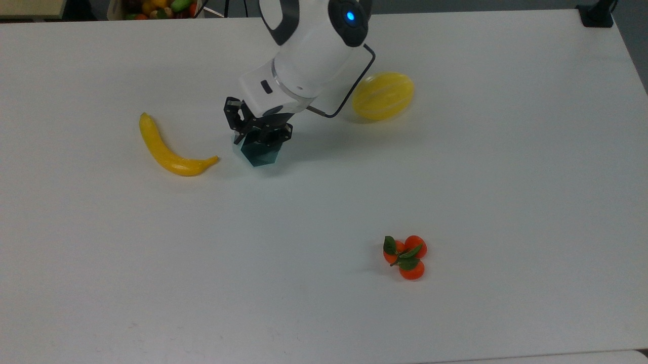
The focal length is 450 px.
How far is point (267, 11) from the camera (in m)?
0.628
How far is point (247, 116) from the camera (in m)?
0.769
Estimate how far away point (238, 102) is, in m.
0.761
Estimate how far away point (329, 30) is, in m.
0.568
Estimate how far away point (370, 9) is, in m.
0.690
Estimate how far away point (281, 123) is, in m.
0.742
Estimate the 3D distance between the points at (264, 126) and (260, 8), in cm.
20.3
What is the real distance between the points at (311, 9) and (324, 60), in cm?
6.6
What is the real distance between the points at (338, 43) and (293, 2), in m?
0.089
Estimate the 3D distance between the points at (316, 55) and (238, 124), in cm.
26.0
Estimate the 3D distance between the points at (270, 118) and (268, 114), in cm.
0.7
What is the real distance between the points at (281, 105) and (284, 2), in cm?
14.3
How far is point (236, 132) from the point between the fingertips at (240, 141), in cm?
2.9
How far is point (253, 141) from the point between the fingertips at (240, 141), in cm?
3.2
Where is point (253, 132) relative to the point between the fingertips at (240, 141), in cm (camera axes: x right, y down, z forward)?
2.9, -1.5, -2.9
